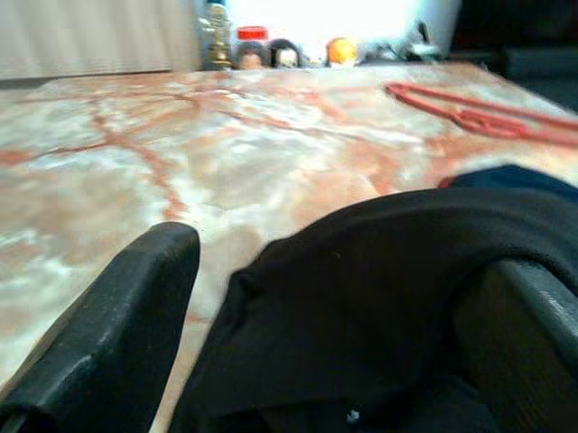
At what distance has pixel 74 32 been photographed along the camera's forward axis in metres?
0.714

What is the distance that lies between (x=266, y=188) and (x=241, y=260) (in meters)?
0.098

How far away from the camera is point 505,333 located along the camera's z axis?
0.230 ft

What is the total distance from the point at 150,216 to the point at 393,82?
472 millimetres

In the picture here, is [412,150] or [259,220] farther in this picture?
[412,150]

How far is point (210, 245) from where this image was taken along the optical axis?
0.279m

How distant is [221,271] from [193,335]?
2.08 inches

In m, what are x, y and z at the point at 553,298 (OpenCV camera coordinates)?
(0.045, 0.014, 0.064)

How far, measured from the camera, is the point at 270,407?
0.442 feet

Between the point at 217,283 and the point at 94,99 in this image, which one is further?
the point at 94,99

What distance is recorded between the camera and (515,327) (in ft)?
0.223

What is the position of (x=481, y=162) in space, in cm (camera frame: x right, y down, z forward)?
(19.1, -5.3, 37.3)

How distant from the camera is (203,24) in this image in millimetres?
1114

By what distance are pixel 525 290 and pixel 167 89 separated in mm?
666

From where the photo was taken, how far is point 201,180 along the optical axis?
0.362m

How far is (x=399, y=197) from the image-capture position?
4.90 inches

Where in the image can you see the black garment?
(380, 270)

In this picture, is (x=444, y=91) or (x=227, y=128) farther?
(x=444, y=91)
